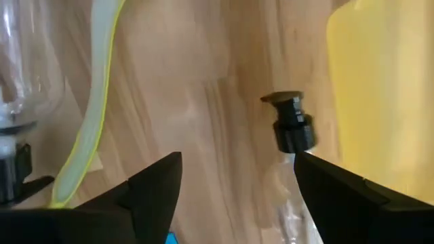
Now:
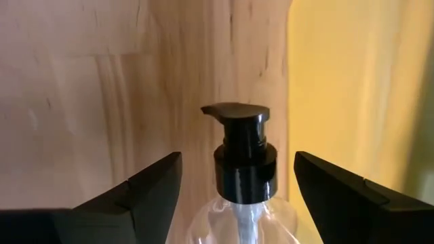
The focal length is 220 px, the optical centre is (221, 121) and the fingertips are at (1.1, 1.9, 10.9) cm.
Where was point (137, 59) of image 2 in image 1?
[225, 80]
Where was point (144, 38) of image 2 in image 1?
[228, 68]
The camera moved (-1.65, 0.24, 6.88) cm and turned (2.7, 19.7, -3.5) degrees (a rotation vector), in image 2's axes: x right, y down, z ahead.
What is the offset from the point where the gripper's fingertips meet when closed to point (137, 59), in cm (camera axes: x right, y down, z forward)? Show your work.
Match in image 1: (225, 80)
Lens distortion: small
Without the rotation = (225, 80) rotated by (-2.7, -19.7, 3.5) degrees = (149, 87)
Parallax in y = 87 - 59 = 28 px
Pixels from centre = 87 - 121 = -34 px
Depth = (focal length × move down - pixels from centre × move ahead) / parallax = (220 × 0.24 - (-34) × 6.88) / 28 = (52.8 - (-233.92)) / 28 = 286.72 / 28 = 10.2 cm
Right of the camera = (x - centre x) × depth / focal length = (137 - 221) × 10.2 / 220 = -3.9 cm
Down from the camera = (y - centre y) × depth / focal length = (59 - 121) × 10.2 / 220 = -2.9 cm
Offset = (right, down, depth) - fingertips = (-3.9, -2.9, 10.2) - (1.1, 1.9, 10.9) = (-5.0, -4.8, -0.7) cm
Between the fingers? no
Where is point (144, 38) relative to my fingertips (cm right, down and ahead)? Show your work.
Match in image 1: (228, 68)
Lens distortion: small
Without the rotation = (228, 68) rotated by (-2.7, -19.7, 3.5) degrees = (154, 75)
Parallax in y = 75 - 38 = 37 px
Pixels from centre = 75 - 121 = -46 px
Depth = (focal length × move down - pixels from centre × move ahead) / parallax = (220 × 0.24 - (-46) × 6.88) / 37 = (52.8 - (-316.48)) / 37 = 369.28 / 37 = 10.0 cm
Right of the camera = (x - centre x) × depth / focal length = (144 - 221) × 10.0 / 220 = -3.5 cm
Down from the camera = (y - centre y) × depth / focal length = (38 - 121) × 10.0 / 220 = -3.8 cm
Offset = (right, down, depth) - fingertips = (-3.5, -3.8, 10.0) - (1.1, 1.9, 10.9) = (-4.6, -5.7, -0.9) cm
Between the fingers? no
